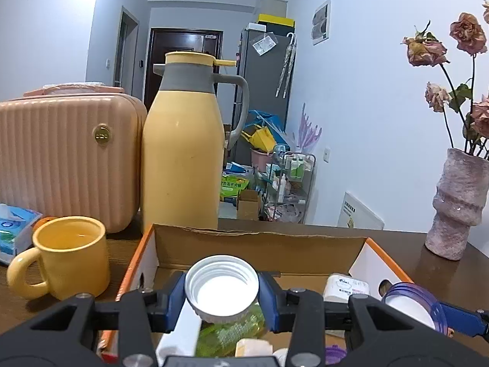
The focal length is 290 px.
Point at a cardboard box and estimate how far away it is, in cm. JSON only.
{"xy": [248, 200], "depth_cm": 220.2}
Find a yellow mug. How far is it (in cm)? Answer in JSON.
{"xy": [69, 250], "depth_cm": 28.3}
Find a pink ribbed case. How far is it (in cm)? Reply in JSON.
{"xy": [46, 162], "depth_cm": 40.2}
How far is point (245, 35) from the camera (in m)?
2.601
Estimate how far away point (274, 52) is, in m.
2.648
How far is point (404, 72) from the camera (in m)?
0.953
